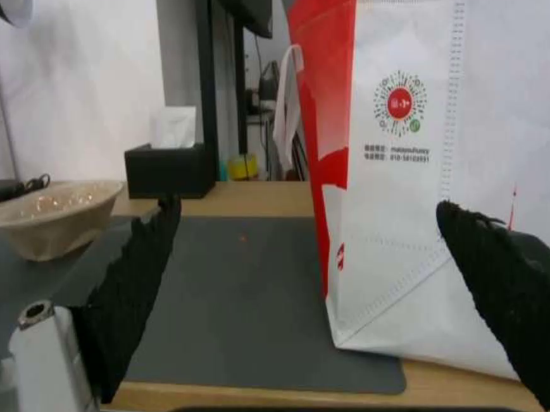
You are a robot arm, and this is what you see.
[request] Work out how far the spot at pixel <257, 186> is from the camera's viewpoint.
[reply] around 87.5 cm
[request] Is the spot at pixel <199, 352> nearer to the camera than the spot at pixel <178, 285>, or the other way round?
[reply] the spot at pixel <199, 352>
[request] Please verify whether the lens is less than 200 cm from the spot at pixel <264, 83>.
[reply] no
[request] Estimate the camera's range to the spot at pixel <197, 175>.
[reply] around 79.0 cm
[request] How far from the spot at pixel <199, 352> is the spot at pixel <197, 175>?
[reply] around 49.2 cm
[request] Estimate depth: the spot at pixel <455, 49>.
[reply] around 26.5 cm
